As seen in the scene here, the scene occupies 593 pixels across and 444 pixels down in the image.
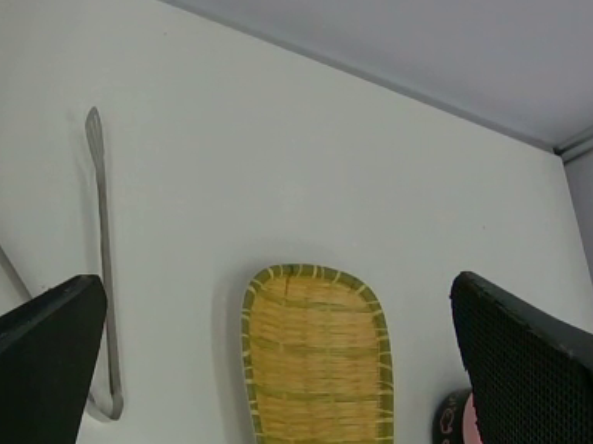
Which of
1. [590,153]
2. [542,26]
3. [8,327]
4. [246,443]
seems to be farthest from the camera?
[590,153]

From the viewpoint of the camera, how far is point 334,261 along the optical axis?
2.185 feet

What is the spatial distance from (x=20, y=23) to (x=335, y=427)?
1.607 feet

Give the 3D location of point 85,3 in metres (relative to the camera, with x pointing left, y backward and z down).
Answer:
(0.221, -0.616, -0.229)

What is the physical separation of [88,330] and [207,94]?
0.549m

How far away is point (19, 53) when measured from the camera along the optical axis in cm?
55.3

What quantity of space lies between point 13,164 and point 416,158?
1.663 feet

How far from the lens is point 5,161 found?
50.8 centimetres

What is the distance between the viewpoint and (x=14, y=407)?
0.099m

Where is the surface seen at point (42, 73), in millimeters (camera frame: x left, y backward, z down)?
(242, -559, -142)

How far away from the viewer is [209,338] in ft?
1.808

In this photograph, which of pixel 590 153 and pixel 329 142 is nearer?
pixel 329 142

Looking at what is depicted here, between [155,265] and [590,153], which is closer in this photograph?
[155,265]

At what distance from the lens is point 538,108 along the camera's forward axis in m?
0.941

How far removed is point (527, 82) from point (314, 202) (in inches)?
16.11

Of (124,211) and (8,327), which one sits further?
(124,211)

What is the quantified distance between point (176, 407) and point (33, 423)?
42.4 centimetres

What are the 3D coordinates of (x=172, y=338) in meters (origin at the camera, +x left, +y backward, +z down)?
(0.110, -0.531, 0.103)

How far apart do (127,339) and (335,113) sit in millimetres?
395

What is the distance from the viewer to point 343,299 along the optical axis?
623 millimetres

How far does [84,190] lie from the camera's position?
538 mm

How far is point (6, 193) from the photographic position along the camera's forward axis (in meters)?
0.498

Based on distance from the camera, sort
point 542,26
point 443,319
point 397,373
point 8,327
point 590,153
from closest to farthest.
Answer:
point 8,327
point 397,373
point 443,319
point 542,26
point 590,153
